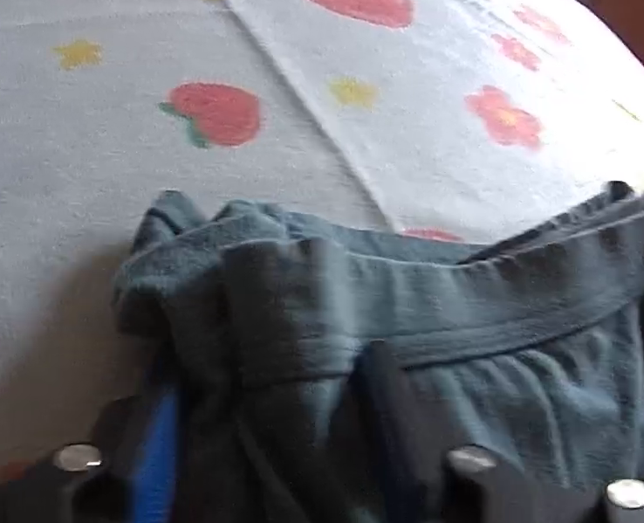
- the spot at (16, 493) or the pants at (462, 393) nearer to camera
Use a full sentence.
- Checking the spot at (16, 493) against the pants at (462, 393), the one with less depth is the spot at (16, 493).
- what's the gap in depth from the spot at (339, 361) to the spot at (397, 0)
Use a full sentence.
- Along the optical axis, the spot at (397, 0) is offset behind the spot at (339, 361) by 6.7 inches.
- Is the spot at (561, 303) nearer to the point the photo was taken from than the spot at (274, 341)? Return a boolean.
- false
- Report the depth value at the spot at (147, 483). Use a full sentence.
- Seen from the camera, the spot at (147, 483) lies at a depth of 2.9 inches.
- what depth is the spot at (1, 509) at
Use a full sentence.
- The distance between the camera and the spot at (1, 509) comes out to 2.5 inches.
